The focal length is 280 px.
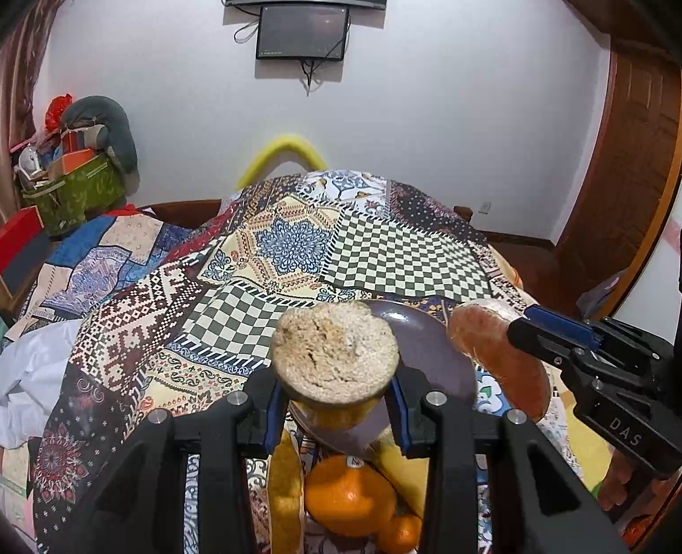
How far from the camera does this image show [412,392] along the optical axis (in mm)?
82

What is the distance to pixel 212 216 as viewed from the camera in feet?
2.510

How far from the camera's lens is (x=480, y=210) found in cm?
161.1

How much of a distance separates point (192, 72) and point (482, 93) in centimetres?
149.7

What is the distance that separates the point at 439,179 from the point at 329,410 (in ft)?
5.249

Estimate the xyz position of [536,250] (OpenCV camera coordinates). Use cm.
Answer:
(157.9, -21.0, 180.6)

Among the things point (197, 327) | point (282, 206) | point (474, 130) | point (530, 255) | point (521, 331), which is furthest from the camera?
point (530, 255)

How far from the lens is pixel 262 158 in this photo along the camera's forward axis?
1240 millimetres

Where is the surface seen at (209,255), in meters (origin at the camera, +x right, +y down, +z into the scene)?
(-0.186, -0.030, 0.358)

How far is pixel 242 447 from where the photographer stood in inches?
2.48

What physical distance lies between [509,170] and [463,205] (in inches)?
16.11

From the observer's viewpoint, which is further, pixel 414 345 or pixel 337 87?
pixel 337 87

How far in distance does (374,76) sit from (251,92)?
586 mm

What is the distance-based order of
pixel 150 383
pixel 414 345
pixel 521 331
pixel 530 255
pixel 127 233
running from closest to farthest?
pixel 521 331
pixel 150 383
pixel 414 345
pixel 127 233
pixel 530 255

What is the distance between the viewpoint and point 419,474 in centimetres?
14.4

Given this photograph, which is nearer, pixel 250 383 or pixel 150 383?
pixel 250 383

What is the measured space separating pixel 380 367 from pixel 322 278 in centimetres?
30.2

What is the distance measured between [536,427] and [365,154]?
1.432 m

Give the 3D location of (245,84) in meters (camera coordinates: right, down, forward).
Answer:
(-0.448, -0.903, 1.002)

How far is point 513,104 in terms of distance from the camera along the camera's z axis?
112.7 cm

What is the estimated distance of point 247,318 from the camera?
0.984 feet

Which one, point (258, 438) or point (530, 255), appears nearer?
point (258, 438)

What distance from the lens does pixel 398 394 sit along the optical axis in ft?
0.267
